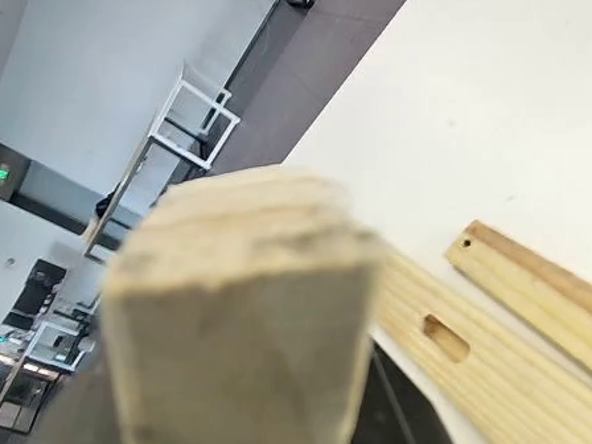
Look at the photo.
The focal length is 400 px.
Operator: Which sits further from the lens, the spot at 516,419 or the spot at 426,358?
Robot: The spot at 426,358
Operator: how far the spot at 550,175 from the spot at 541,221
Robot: Roughly 25 mm
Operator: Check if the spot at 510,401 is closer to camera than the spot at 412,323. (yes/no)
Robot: Yes
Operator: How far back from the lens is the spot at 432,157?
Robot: Roughly 280 mm
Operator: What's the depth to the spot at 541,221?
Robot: Roughly 201 mm
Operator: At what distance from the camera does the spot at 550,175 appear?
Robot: Roughly 208 mm
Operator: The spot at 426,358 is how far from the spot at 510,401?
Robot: Roughly 42 mm
